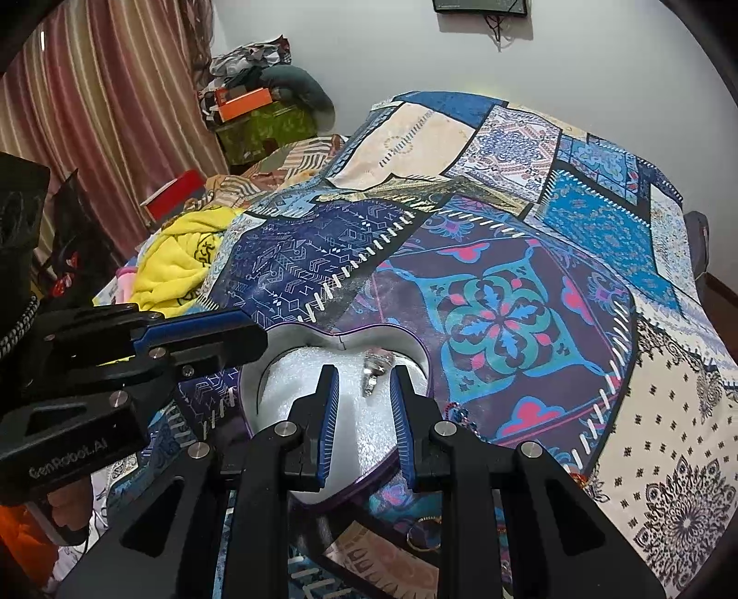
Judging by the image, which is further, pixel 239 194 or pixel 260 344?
pixel 239 194

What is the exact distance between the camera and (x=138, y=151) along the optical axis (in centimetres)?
112.0

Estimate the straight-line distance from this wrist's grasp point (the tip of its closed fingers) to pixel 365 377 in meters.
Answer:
0.01

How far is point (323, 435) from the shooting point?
0.08 meters

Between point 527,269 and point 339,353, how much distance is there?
0.476 feet

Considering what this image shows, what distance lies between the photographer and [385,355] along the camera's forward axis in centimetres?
14.6

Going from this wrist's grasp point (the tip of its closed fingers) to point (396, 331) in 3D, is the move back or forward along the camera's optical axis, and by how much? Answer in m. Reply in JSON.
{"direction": "forward", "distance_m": 0.019}

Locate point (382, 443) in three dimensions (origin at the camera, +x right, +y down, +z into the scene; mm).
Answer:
(10, 61, 115)

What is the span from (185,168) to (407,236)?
178.8cm

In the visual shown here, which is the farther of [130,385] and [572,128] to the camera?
[572,128]

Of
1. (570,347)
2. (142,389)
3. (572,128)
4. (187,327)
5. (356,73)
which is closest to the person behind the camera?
(142,389)

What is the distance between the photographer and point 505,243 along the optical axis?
202 millimetres

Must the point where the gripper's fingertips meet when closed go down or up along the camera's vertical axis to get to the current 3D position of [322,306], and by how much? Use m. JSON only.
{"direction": "up", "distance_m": 0.035}

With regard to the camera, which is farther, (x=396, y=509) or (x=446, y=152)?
(x=446, y=152)

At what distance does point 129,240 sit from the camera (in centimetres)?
124.8

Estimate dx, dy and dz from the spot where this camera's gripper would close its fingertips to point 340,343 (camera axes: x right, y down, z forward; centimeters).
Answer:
(-1.2, -1.5, 2.8)

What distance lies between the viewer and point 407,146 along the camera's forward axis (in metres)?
0.47

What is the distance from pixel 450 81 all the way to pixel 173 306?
1392mm

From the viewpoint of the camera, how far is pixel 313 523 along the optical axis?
113 millimetres

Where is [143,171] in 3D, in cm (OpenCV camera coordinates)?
(-129.5, -79.8, 119.8)

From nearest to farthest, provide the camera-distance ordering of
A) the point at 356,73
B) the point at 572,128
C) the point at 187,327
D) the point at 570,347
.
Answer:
1. the point at 187,327
2. the point at 570,347
3. the point at 572,128
4. the point at 356,73

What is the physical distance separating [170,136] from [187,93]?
30.4 centimetres

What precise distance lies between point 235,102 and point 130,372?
1.56 metres

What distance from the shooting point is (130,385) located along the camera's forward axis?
0.07 m

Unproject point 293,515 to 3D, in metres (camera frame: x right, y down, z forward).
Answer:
(-0.034, 0.110, 0.116)

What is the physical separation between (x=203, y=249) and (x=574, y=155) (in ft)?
2.35

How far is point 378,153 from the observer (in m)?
0.46
